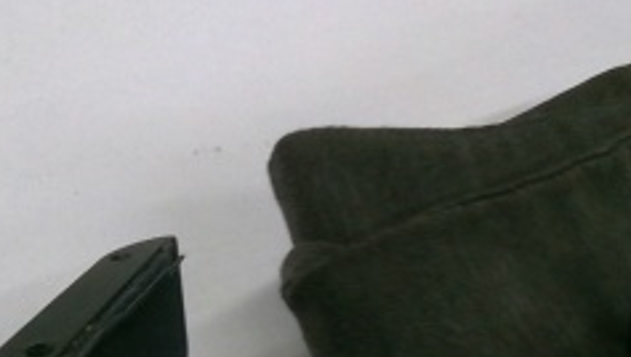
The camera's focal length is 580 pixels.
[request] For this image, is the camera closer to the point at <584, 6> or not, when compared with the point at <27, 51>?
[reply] no
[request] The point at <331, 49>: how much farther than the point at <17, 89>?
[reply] 1.4 inches
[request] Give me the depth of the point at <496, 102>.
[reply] 8.1 inches
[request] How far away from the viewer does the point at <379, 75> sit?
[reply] 8.2 inches
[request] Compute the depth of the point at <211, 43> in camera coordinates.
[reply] 8.2 inches
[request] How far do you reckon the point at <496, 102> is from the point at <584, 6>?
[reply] 3.7 inches
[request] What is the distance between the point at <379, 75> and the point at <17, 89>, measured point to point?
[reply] 4.6 inches
